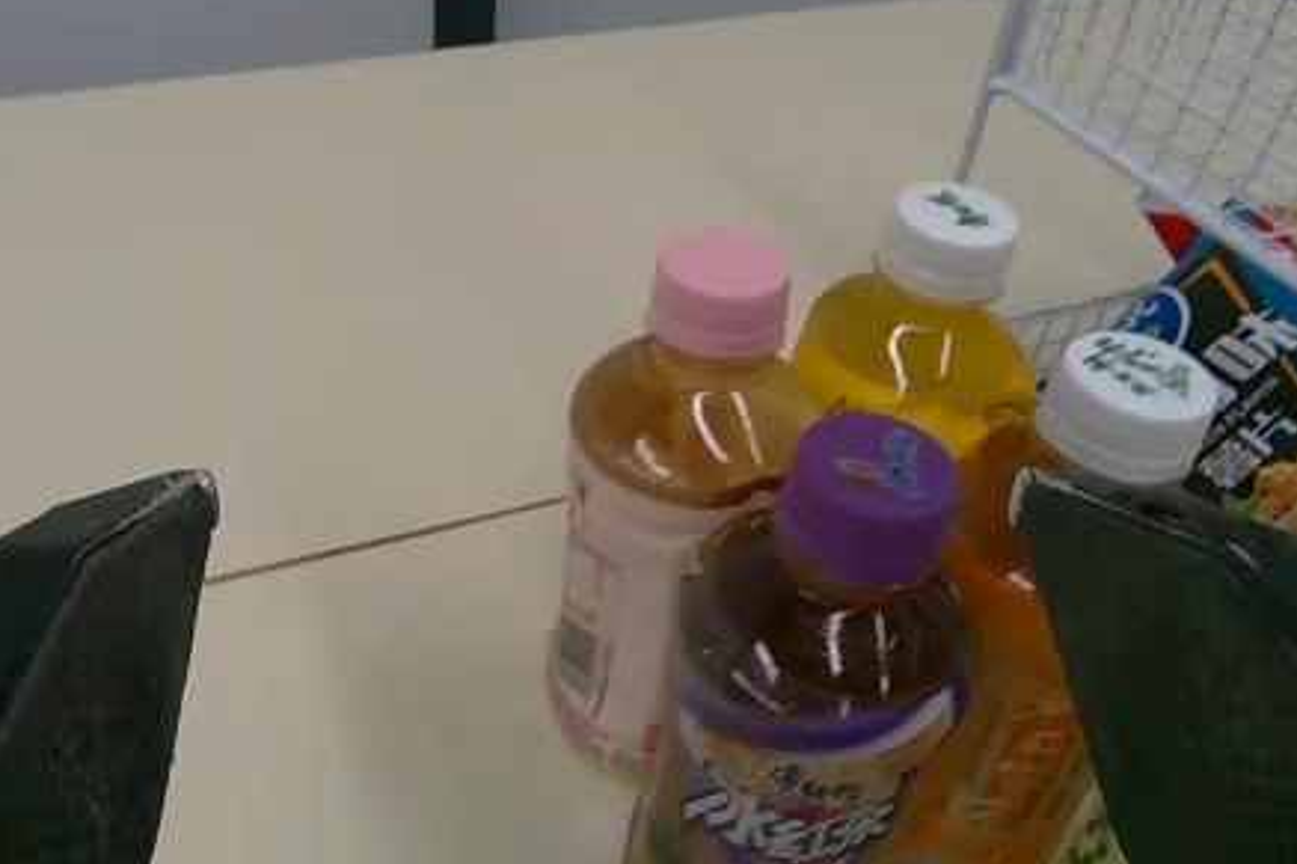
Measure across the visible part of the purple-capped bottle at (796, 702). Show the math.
Real span: about 5.2 cm
Edges: (668, 674), (943, 736)
Apparent span = sqrt((943 - 668)^2 + (736 - 674)^2) = 282 px
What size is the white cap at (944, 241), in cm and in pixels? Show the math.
Real span: about 2.7 cm
Edges: (889, 223), (1007, 262)
Apparent span = sqrt((1007 - 889)^2 + (262 - 223)^2) = 124 px
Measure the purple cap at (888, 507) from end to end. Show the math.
Real span: about 2.8 cm
Edges: (791, 471), (950, 530)
Apparent span = sqrt((950 - 791)^2 + (530 - 471)^2) = 170 px
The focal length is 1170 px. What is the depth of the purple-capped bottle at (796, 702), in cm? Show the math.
Depth = focal length * real span / apparent span = 1170 * 5.2 / 282 = 21.6 cm
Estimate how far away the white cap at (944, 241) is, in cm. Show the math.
Depth = focal length * real span / apparent span = 1170 * 2.7 / 124 = 25.5 cm
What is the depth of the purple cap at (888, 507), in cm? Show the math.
Depth = focal length * real span / apparent span = 1170 * 2.8 / 170 = 19.3 cm
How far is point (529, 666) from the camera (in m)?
0.359
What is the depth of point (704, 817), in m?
0.237
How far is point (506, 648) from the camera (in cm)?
36.5
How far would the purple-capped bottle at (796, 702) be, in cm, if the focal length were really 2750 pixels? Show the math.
Depth = focal length * real span / apparent span = 2750 * 5.2 / 282 = 50.7 cm
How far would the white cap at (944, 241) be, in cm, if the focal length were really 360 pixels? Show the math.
Depth = focal length * real span / apparent span = 360 * 2.7 / 124 = 7.8 cm
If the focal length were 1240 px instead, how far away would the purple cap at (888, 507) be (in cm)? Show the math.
Depth = focal length * real span / apparent span = 1240 * 2.8 / 170 = 20.4 cm
